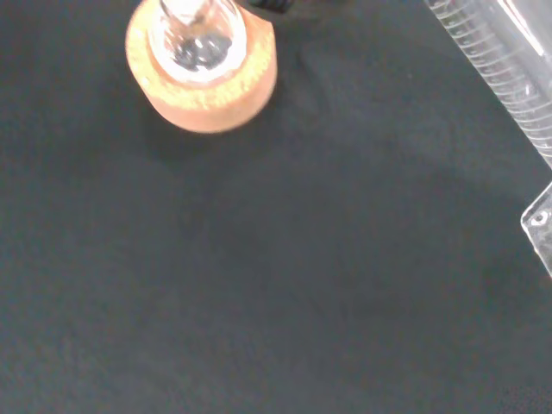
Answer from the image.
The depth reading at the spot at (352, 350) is 271 millimeters.
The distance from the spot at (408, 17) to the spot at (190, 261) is 193 millimeters.
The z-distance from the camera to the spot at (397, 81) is 307 millimeters.
